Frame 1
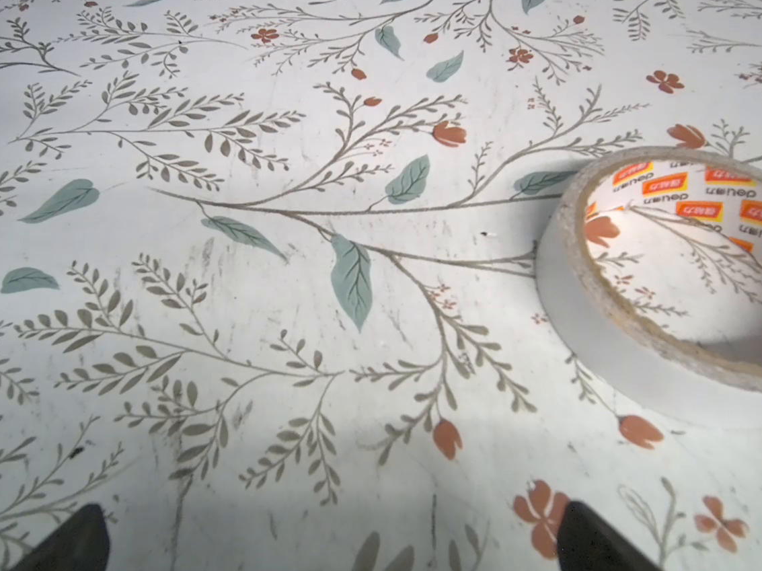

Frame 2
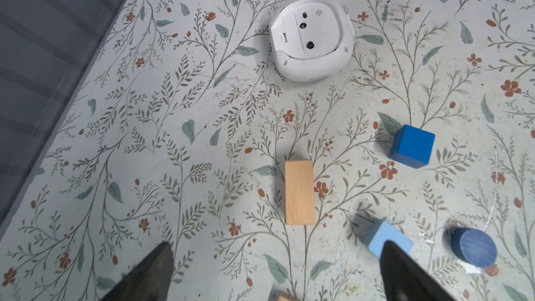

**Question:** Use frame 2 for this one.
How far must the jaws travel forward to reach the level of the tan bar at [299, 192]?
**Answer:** About 12.1 cm.

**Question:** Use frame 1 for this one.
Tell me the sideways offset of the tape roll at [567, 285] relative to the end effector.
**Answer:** 7.6 cm right to line up with the tape roll at [567, 285].

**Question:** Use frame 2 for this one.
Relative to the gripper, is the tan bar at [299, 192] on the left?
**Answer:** no

